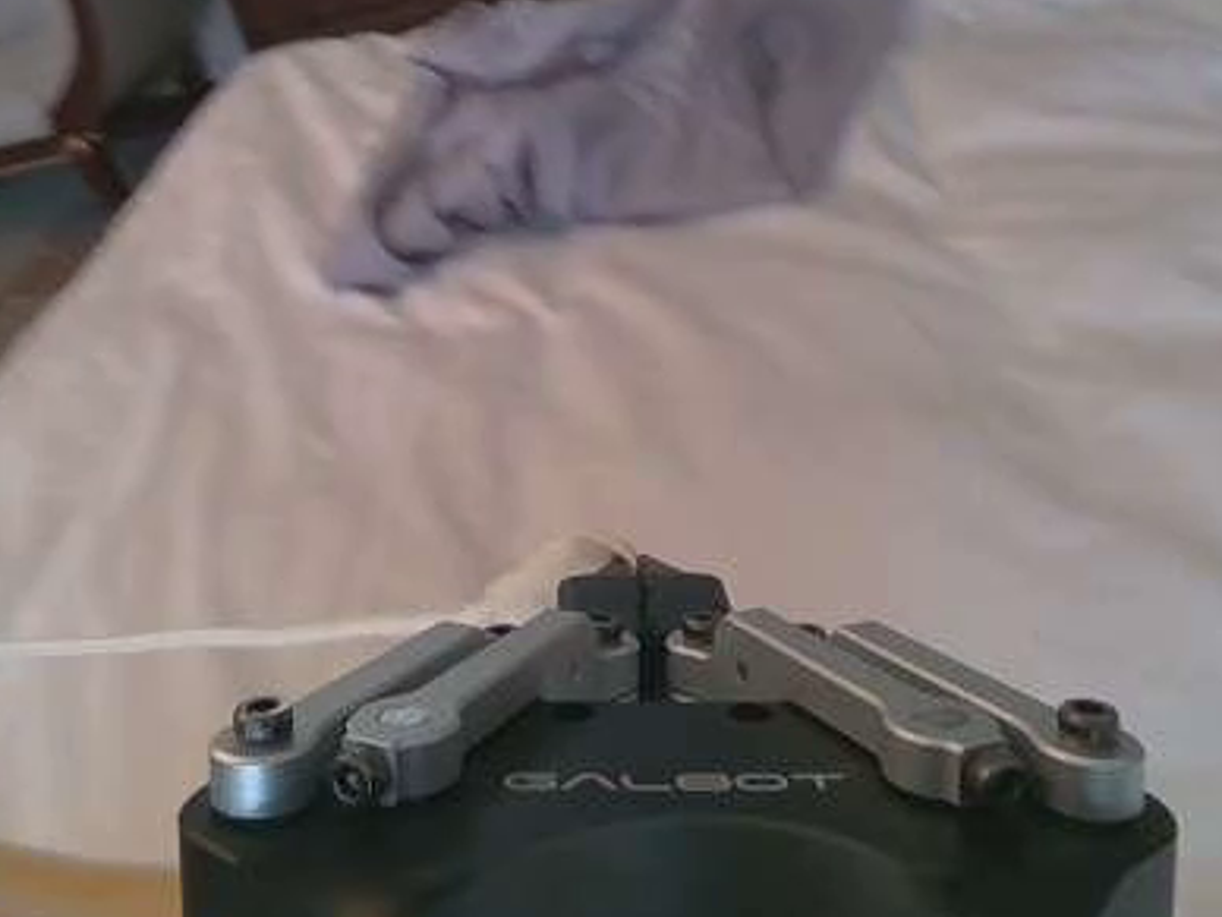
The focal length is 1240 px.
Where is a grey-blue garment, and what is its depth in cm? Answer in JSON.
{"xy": [694, 89], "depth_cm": 99.2}
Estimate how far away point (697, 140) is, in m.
0.96
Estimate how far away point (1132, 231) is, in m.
0.75
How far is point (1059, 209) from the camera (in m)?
0.80
